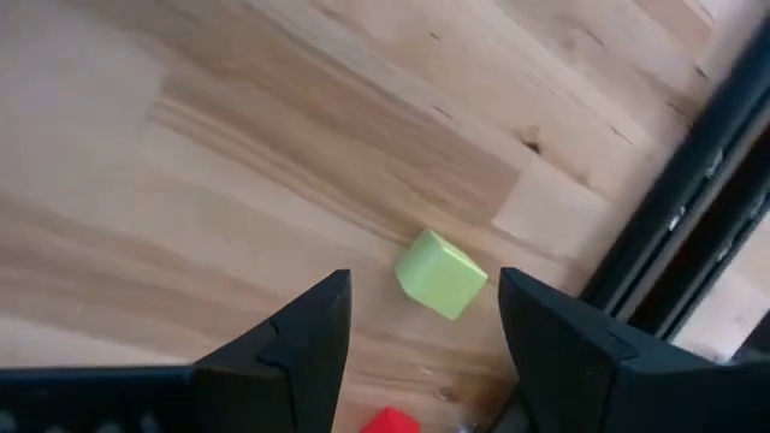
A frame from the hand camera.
Right now, the yellow-green cube near (439, 273) is 7.9 cm from the gripper tips.
